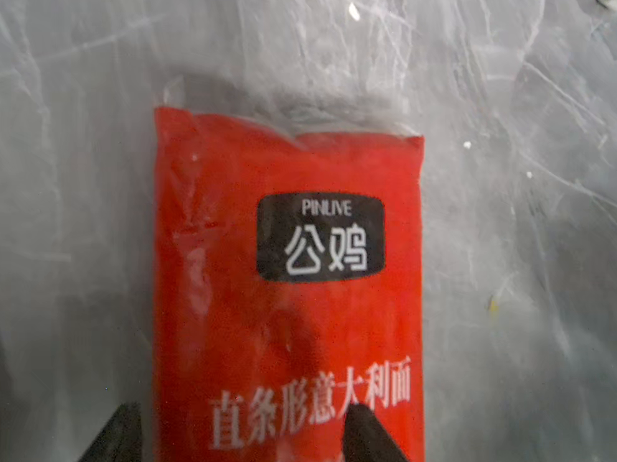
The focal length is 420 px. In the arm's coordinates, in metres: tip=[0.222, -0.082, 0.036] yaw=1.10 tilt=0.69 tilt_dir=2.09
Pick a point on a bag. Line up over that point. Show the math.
Bag: at (289, 288)
Spot straight below the gripper: (230, 419)
Error right in the picture: about 0.016 m
Error up in the picture: about 0.028 m
Picture right, in the arm's axes = (cos(yaw), sin(yaw)) = (cos(1.10), sin(1.10)) = (0.454, 0.891)
Picture up, in the arm's axes = (-sin(yaw), cos(yaw)) = (-0.891, 0.454)
Move = error right * picture right + error up * picture up = 0.016 * (0.454, 0.891) + 0.028 * (-0.891, 0.454) = (-0.018, 0.027) m
Goal = tip + move = (0.222, -0.082) + (-0.018, 0.027) = (0.204, -0.055) m
Length of the move = sqrt((-0.018)^2 + 0.027^2) = 0.032 m
Lined up to begin with (within 0.02 m)? 0.032 >= 0.02, so no
